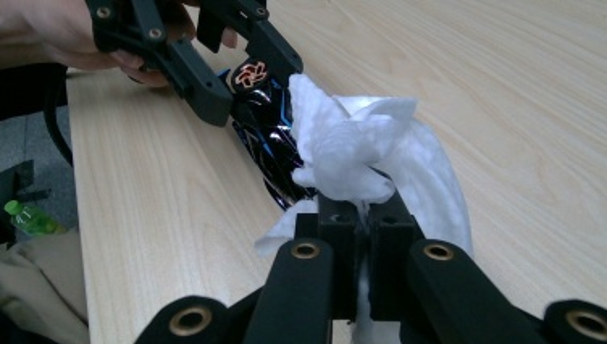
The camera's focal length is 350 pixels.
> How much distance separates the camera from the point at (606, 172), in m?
The depth is 0.184 meters.
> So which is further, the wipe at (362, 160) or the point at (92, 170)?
I'd go with the point at (92, 170).
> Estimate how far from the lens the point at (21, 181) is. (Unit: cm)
Around 126.3 centimeters.
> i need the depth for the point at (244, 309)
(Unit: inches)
Maybe 2.5 inches.
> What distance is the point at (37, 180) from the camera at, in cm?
Close to 126.1 centimeters.
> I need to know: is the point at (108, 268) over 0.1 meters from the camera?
Yep
